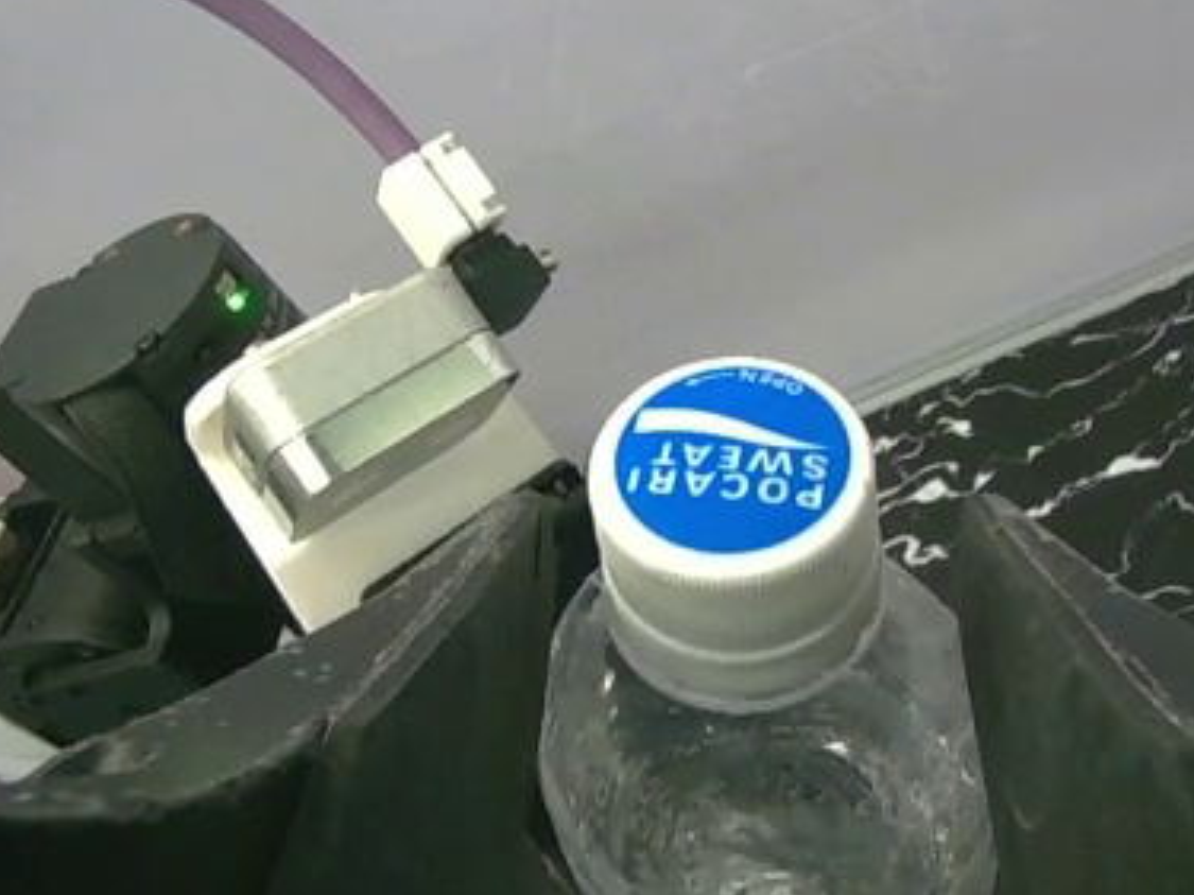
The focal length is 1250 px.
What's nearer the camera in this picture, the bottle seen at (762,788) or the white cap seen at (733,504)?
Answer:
white cap
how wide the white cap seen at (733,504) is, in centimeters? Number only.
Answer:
2.7
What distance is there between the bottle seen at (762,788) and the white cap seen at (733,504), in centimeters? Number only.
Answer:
4.1
